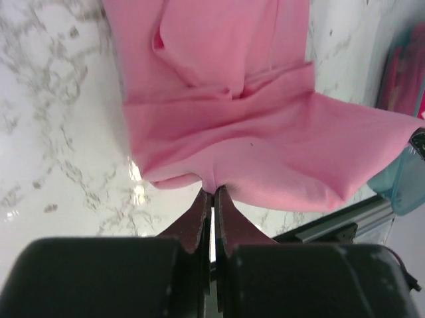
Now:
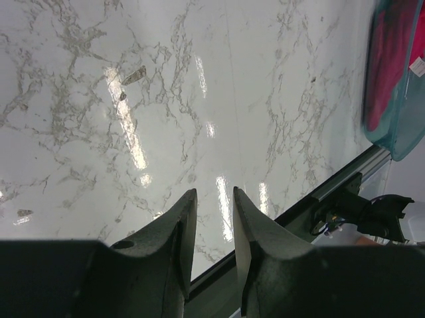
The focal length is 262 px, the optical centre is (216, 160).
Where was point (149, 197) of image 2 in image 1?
[85, 168]
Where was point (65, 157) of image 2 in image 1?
out of view
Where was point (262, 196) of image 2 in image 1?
hidden
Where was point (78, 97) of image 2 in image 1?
[12, 10]
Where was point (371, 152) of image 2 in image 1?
[372, 204]
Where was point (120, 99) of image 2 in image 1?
[69, 34]
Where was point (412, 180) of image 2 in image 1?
[414, 248]
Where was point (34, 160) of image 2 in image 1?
out of view
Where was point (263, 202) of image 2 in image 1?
hidden
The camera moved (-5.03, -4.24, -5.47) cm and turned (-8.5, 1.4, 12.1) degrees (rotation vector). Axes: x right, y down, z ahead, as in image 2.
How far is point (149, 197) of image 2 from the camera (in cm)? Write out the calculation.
Same point in image 1: (85, 168)
Lens distortion: small
With the camera's turn undone = (85, 168) rotated by (8.5, -1.4, -12.1) degrees = (78, 158)
Disparity in x = 78 - 149 = -71 px
Pixels from centre = 78 - 216 = -138 px
Depth = (focal length * move right - pixels from centre * move ahead) / disparity = (262 * (-5.03) - (-138) * (-5.47)) / (-71) = (-1317.86 - 754.86) / (-71) = -2072.72 / (-71) = 29.2 cm
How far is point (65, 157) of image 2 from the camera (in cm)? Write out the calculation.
Same point in image 1: out of view, so can't triangulate
Depth by eye: about 22.0 cm
